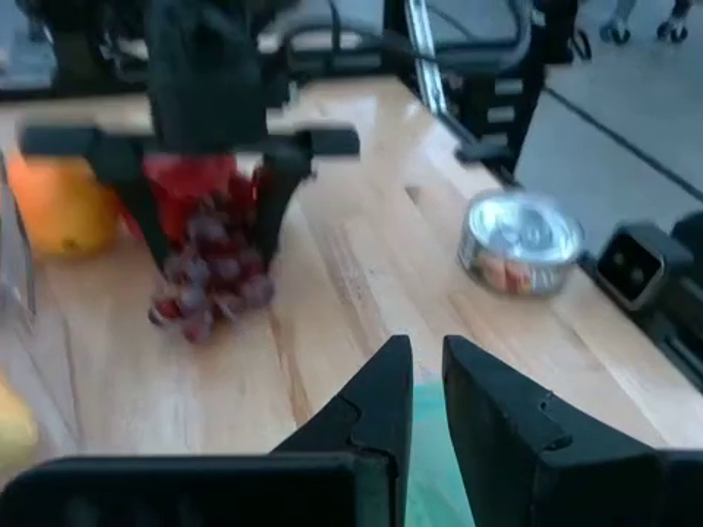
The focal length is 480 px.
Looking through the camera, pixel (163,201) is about 28.6 centimeters away.
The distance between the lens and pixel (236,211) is 30.5 centimeters.
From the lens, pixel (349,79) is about 61.2 centimeters away.
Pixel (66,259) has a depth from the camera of 34.4 centimeters.
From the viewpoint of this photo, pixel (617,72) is 316.9 centimeters away.
